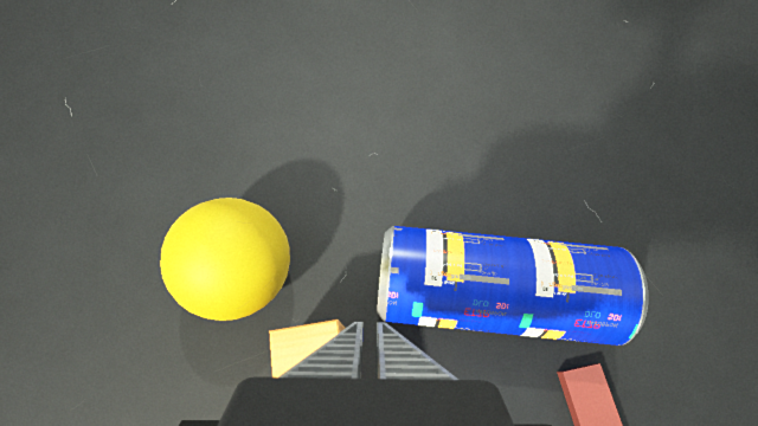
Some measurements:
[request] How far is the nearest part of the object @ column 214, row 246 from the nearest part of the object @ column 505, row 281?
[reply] 5.1 centimeters.
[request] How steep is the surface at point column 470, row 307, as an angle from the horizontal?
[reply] 42 deg.
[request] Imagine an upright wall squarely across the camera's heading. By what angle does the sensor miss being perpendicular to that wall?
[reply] 20 deg.
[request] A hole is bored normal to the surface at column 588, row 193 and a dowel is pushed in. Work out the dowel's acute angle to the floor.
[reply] 90 deg.
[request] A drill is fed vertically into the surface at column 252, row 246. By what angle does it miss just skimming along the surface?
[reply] 52 deg.
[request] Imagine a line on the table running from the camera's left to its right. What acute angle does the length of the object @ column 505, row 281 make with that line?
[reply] 6 deg.
